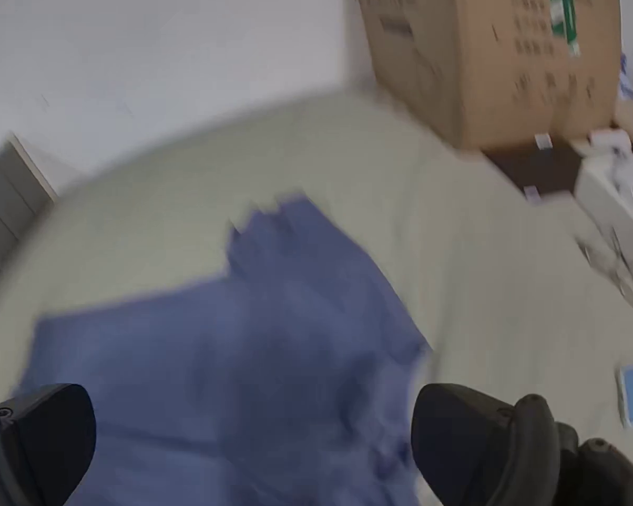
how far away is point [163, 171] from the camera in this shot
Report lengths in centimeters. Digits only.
75.4
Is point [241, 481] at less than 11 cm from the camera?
Nope
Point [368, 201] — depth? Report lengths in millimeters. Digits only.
492
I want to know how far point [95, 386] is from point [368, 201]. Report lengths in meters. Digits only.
0.522
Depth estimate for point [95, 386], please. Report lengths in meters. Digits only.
0.325
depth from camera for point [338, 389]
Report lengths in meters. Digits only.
0.290
